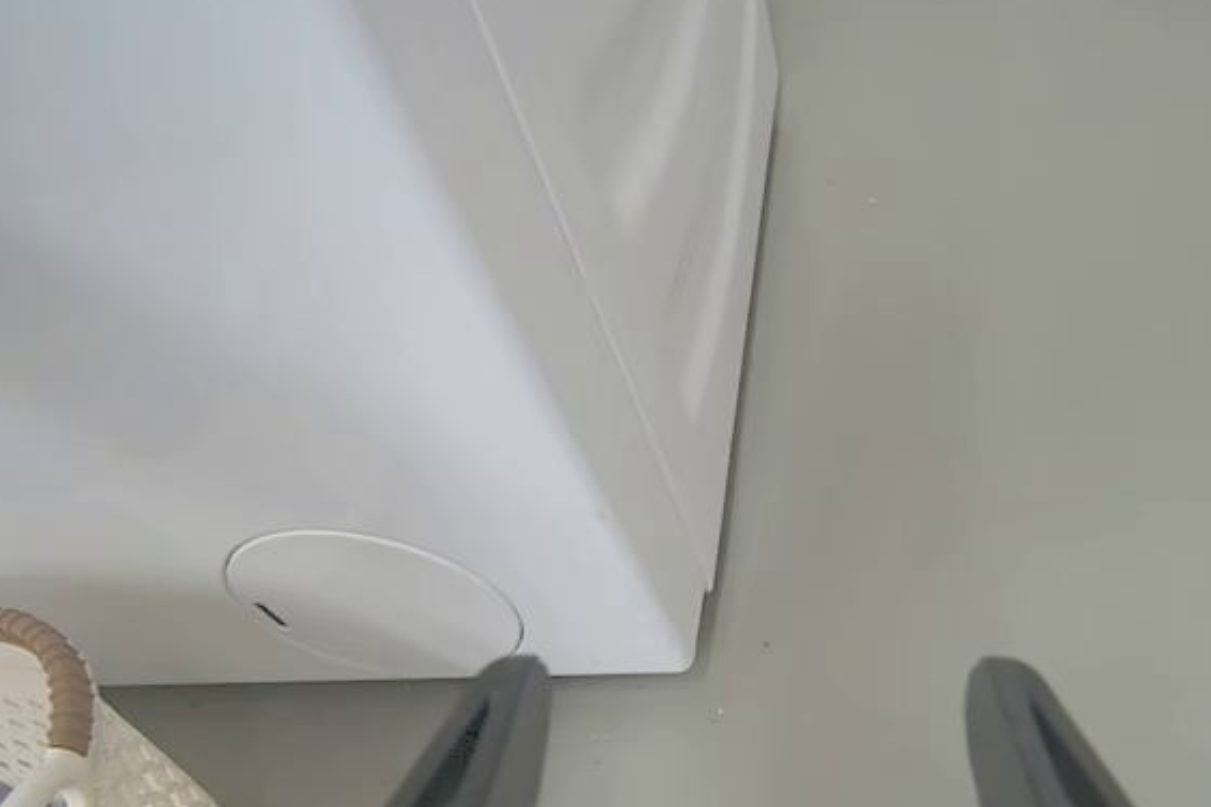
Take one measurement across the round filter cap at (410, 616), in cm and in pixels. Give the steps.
Actual span ≈ 10.8 cm
Edges: (225, 563), (518, 647)
Span in pixels = sqrt((518 - 225)^2 + (647 - 563)^2) = 305 px
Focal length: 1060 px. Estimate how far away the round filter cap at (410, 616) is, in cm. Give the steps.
Depth = focal length * actual span / span in pixels = 1060 * 10.8 / 305 = 37.5 cm
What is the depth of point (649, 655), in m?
0.397
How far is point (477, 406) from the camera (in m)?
0.287
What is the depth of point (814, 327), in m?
0.515
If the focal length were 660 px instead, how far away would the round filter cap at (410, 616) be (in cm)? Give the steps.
Depth = focal length * actual span / span in pixels = 660 * 10.8 / 305 = 23.4 cm
